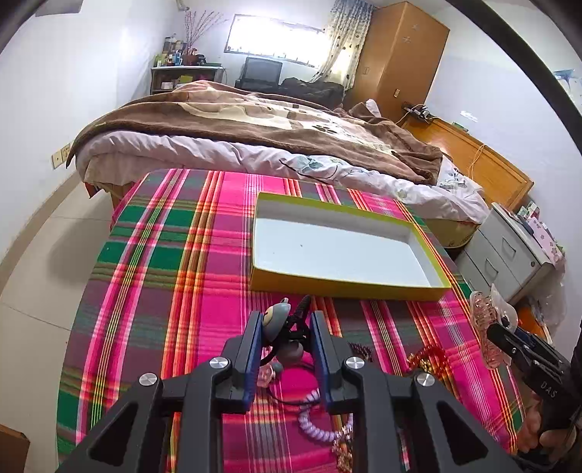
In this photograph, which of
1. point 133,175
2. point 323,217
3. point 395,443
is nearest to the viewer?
point 395,443

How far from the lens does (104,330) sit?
154 millimetres

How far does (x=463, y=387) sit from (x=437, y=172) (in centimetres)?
128.4

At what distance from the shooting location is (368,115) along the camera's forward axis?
184.6 centimetres

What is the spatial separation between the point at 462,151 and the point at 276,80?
2044 mm

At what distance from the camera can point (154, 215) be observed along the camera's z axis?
0.946 ft

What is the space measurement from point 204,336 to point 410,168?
4.012 feet

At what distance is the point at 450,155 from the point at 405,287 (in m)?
1.800

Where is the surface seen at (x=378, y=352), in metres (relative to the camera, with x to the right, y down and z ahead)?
(0.094, 0.121, 0.216)

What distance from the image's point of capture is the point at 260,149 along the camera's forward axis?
68.7 cm

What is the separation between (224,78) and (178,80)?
548mm

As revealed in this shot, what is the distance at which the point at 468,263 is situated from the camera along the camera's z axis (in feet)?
3.104

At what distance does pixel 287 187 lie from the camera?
0.431 metres

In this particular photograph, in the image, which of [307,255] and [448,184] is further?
[448,184]

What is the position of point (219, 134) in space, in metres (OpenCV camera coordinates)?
(-0.227, -0.330, 0.685)

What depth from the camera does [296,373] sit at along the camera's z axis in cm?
18.1

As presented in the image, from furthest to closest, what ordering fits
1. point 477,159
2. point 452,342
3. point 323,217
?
point 477,159 → point 323,217 → point 452,342

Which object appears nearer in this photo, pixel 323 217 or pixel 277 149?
pixel 323 217

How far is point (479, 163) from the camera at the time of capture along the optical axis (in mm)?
1201

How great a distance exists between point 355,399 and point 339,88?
2820mm

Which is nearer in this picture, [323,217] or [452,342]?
[452,342]

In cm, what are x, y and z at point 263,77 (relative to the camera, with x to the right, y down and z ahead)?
(-30.2, -181.5, 222.1)

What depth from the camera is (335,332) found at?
22.5 cm
